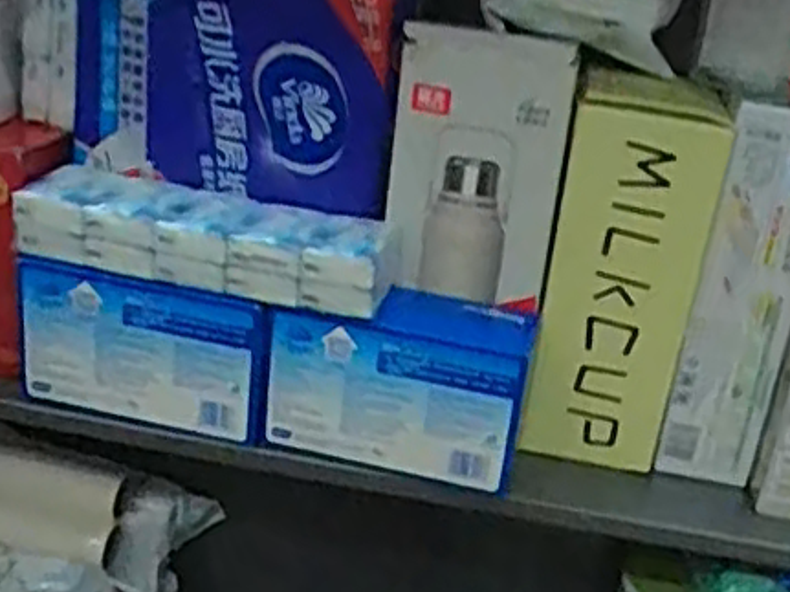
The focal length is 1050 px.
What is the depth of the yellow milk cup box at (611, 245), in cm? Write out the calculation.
Edge pixels: (659, 78), (591, 464)
Physical size ≈ 30.0 cm
Size in the image = √((659 - 591)² + (464 - 78)²) = 392 px
Distance = focal length × physical size / size in the image = 1050 × 30.0 / 392 = 80.4 cm
